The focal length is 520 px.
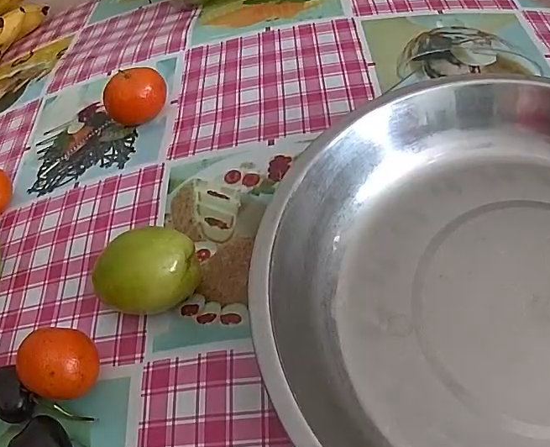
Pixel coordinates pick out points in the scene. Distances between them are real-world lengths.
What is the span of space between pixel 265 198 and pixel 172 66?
16.4cm

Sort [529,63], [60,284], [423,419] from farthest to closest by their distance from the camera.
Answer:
1. [529,63]
2. [60,284]
3. [423,419]

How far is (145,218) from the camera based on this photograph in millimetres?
274

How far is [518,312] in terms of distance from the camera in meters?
0.196

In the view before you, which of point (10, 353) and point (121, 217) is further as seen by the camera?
point (121, 217)

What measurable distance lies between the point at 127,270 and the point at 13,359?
0.091 m

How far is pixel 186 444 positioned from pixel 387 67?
0.819 ft

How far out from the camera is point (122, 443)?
7.75 inches

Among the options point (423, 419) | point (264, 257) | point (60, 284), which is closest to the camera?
point (423, 419)

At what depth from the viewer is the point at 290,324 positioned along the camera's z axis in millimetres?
188

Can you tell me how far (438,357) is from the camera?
0.626ft

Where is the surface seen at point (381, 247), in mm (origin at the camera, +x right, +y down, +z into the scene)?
(47, 10, 227)

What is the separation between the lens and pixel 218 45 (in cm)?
37.1

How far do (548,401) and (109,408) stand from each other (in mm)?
185

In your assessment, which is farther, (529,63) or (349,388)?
(529,63)

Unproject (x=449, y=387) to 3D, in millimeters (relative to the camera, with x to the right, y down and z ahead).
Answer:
(67, 60, 182)

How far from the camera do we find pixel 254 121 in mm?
306

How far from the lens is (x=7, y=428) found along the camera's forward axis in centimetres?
21.3

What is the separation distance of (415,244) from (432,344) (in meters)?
0.049

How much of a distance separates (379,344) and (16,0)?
0.530 meters

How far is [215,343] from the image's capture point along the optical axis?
0.216 m

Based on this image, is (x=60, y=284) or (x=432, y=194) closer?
(x=432, y=194)

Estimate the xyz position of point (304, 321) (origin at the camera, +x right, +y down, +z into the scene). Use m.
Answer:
(0.011, 0.038, 0.195)
